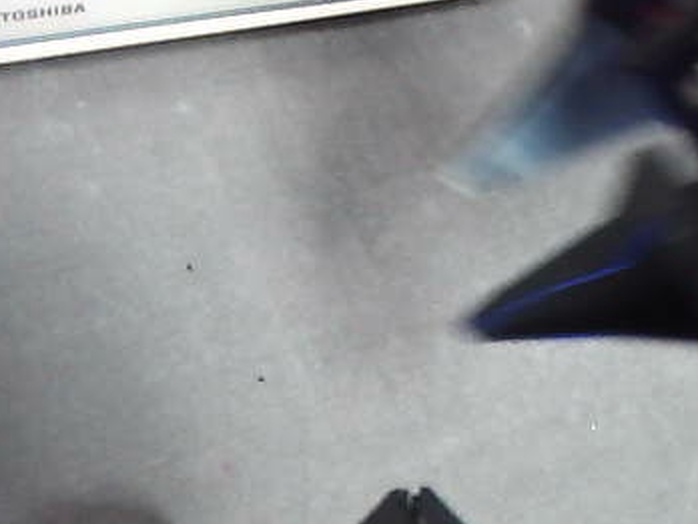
In this image, the depth of pixel (x=345, y=322) is roughly 0.49 m.
Pixel (x=79, y=478) is at a depth of 0.41 m.
Between pixel (x=321, y=61) and pixel (x=115, y=356), the nearer to the camera turns out to be pixel (x=115, y=356).
